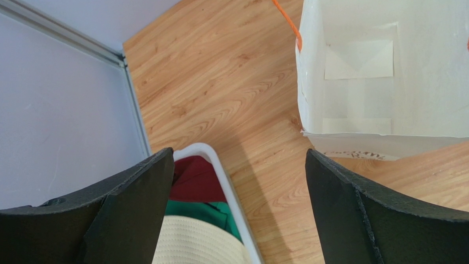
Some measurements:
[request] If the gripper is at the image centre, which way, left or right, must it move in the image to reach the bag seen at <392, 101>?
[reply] right
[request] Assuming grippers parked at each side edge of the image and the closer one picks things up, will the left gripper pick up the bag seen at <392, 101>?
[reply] no
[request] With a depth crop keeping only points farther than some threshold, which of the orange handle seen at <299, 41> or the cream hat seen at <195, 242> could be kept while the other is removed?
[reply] the cream hat
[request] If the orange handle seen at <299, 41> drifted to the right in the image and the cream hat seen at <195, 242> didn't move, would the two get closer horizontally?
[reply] no
